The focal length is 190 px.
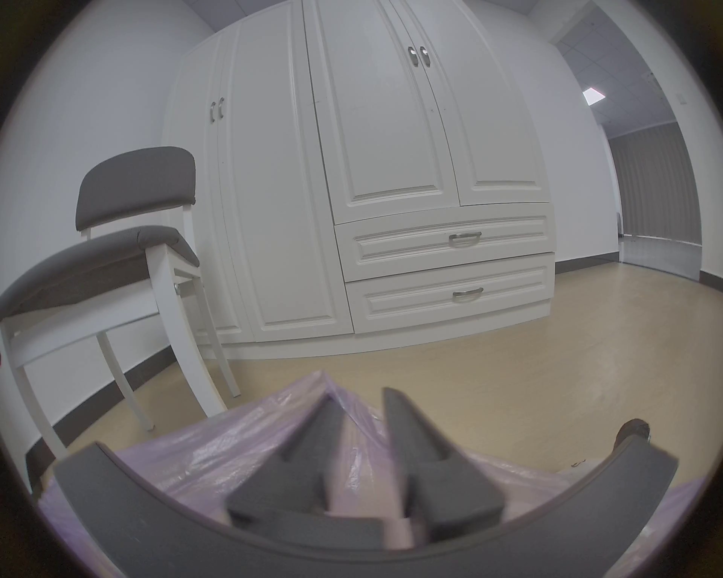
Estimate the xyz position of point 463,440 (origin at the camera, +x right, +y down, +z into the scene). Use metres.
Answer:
(0.192, 0.284, 0.284)

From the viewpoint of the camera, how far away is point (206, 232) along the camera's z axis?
610mm

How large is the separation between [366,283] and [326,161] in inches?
16.05

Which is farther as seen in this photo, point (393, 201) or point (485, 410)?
point (393, 201)

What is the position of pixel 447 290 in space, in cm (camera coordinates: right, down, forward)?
(28.1, 0.3, 60.2)

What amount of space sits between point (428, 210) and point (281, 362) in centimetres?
74.4

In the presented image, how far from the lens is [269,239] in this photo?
1.979ft

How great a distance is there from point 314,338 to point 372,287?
285 millimetres

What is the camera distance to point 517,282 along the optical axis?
57.5 centimetres

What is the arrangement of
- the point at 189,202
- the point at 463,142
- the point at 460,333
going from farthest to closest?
the point at 460,333
the point at 463,142
the point at 189,202

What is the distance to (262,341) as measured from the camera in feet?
2.283

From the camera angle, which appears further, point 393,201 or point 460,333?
point 460,333

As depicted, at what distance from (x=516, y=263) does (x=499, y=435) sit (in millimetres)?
541

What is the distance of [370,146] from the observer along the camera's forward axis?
517 mm

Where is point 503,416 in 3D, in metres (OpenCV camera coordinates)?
(0.292, 0.261, 0.300)

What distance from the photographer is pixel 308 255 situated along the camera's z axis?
60.8cm

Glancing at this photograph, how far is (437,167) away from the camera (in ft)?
1.703

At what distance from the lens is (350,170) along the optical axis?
1.768 ft

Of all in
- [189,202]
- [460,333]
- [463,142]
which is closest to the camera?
[189,202]

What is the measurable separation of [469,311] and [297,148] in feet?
2.590

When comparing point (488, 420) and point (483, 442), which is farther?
point (488, 420)

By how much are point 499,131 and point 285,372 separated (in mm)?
1126

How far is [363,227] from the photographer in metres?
0.571
